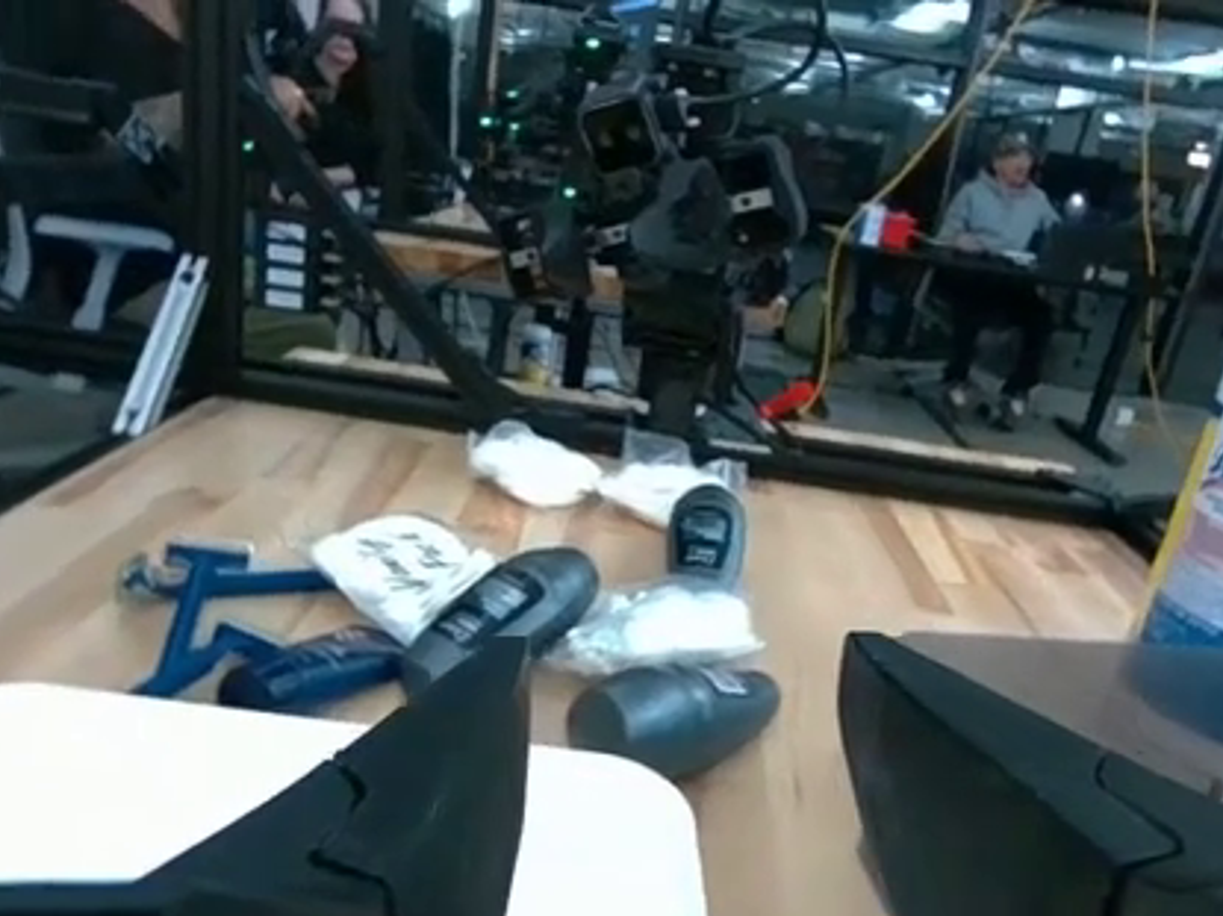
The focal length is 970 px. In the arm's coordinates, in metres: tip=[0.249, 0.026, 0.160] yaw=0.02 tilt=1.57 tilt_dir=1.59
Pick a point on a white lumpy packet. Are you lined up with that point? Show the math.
White lumpy packet: pixel (399, 561)
Where the gripper would land if lowered straight down: below the image
Error right in the image ≈ -0.102 m
Error up in the image ≈ 0.335 m
Image right, in the arm's axes = (cos(yaw), sin(yaw)) = (cos(0.02), sin(0.02)) = (1.000, 0.020)
Image up, in the arm's axes = (-sin(yaw), cos(yaw)) = (-0.020, 1.000)
Move = error right × image right + error up × image up = -0.102 × (1.000, 0.020) + 0.335 × (-0.020, 1.000) = (-0.109, 0.333) m
New position = tip + move = (0.249, 0.026) + (-0.109, 0.333) = (0.140, 0.359) m
Distance to move = √((-0.109)² + 0.333²) = 0.350 m
Lined up (within 0.02 m)? 0.350 ≥ 0.02, so no
